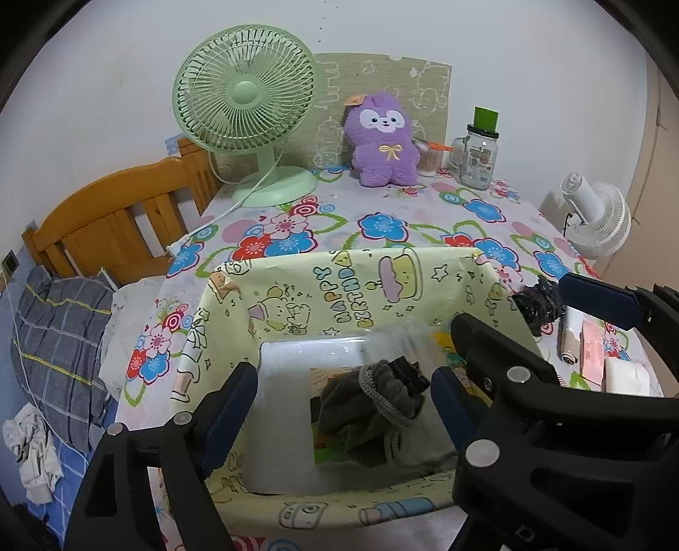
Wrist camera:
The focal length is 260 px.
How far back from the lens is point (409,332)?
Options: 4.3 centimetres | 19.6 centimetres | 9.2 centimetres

19.6 centimetres

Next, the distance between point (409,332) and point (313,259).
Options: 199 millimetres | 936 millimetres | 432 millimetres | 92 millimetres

92 millimetres

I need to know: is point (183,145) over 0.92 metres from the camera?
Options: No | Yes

No

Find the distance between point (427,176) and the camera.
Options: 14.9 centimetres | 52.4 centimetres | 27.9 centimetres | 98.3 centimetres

52.4 centimetres

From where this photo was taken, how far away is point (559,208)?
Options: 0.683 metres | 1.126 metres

0.683 metres

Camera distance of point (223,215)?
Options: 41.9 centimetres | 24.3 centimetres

41.9 centimetres

